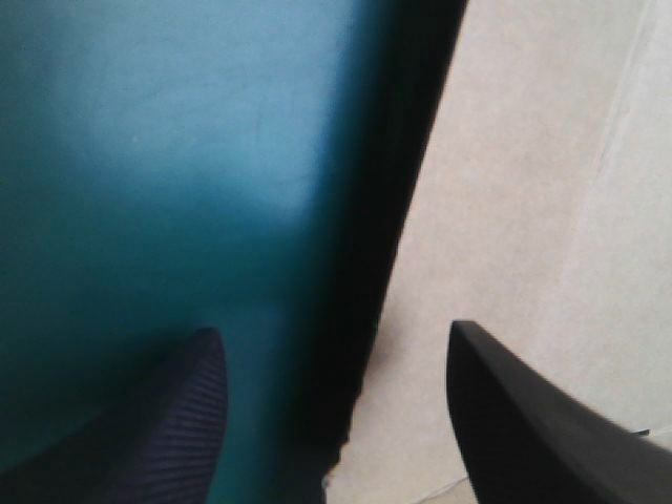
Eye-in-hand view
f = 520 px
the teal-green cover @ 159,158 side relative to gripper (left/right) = Left.
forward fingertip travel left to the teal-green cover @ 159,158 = 7 mm.
